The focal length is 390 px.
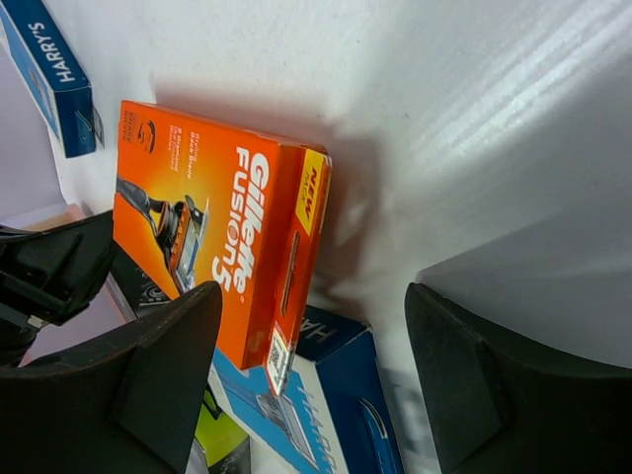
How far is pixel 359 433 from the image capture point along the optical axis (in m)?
0.184

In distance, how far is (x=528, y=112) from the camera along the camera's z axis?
0.314 ft

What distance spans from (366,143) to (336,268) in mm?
66

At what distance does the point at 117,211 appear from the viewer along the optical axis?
0.271 m

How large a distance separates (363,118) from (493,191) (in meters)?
0.051

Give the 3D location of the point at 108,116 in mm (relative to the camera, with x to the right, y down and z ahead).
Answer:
(-198, -115, 370)

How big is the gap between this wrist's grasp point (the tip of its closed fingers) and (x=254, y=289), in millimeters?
23

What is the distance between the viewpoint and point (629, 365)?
0.101m

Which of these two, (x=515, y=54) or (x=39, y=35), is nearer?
(x=515, y=54)

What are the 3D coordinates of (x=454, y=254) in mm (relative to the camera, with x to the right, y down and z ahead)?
(47, 6, 129)

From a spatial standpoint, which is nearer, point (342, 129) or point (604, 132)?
point (604, 132)

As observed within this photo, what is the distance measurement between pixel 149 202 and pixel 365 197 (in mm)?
140

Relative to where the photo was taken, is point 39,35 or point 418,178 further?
point 39,35

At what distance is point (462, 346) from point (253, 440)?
0.429m

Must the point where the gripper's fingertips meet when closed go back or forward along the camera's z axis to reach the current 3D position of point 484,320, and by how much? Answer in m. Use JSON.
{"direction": "back", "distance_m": 0.050}

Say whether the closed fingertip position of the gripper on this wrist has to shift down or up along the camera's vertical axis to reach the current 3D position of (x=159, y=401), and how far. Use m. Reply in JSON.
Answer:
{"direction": "down", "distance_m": 0.021}

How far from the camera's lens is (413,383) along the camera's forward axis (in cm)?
17.4

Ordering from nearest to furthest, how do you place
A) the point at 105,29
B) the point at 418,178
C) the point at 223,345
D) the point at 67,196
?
the point at 418,178 → the point at 223,345 → the point at 105,29 → the point at 67,196

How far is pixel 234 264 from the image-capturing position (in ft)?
0.552

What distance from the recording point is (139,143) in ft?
0.765

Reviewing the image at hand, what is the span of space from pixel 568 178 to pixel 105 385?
112 mm

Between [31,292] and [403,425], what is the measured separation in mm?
271

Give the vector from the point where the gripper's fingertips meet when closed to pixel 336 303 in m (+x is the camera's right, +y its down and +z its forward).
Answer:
(0.014, 0.015, 0.046)

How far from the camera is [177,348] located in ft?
0.343

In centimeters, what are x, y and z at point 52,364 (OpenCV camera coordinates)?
(-4.8, 2.4, 7.1)

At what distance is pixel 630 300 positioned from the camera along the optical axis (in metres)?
0.095

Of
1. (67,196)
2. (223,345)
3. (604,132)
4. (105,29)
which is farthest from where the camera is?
(67,196)
